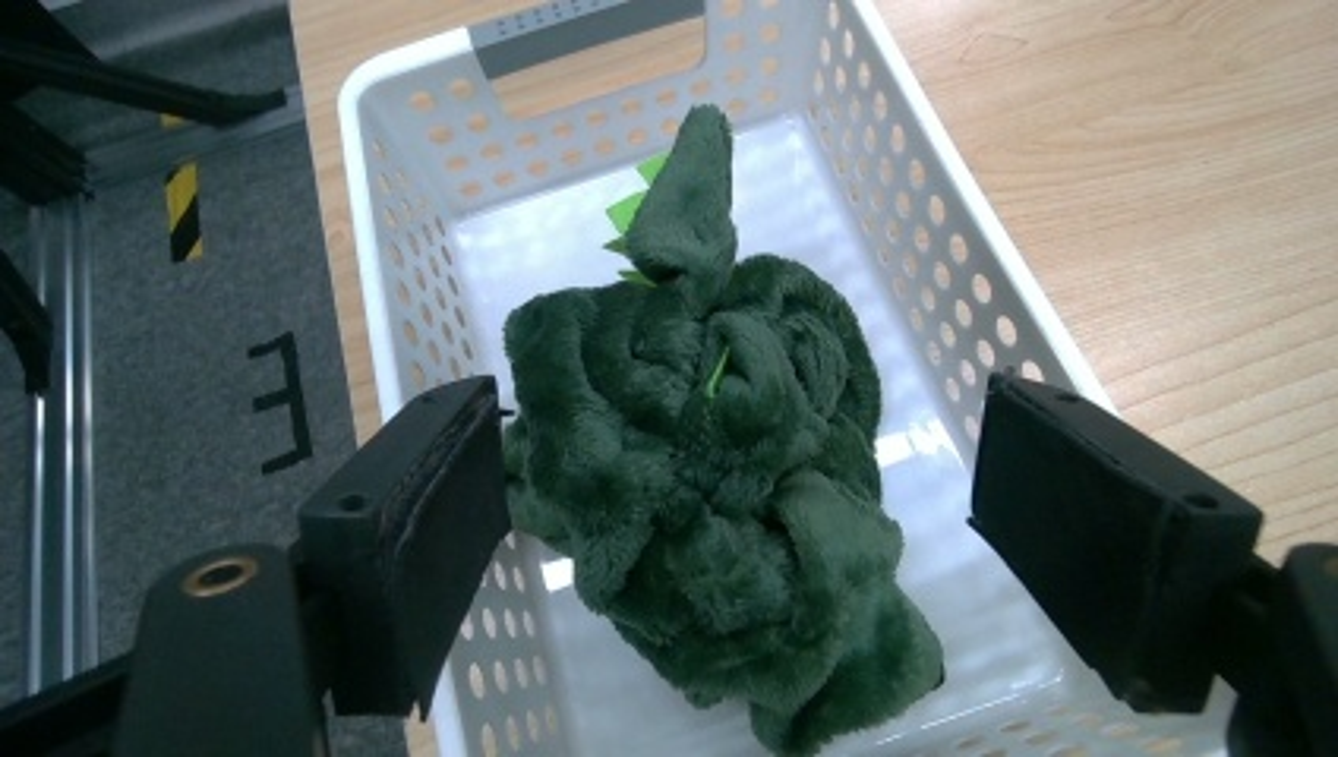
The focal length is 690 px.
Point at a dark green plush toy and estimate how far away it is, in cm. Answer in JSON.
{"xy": [717, 474], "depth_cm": 15.4}
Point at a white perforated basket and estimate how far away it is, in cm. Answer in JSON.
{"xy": [392, 203], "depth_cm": 22.5}
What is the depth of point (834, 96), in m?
0.25
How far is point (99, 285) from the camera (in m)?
1.03
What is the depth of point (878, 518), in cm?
19.1
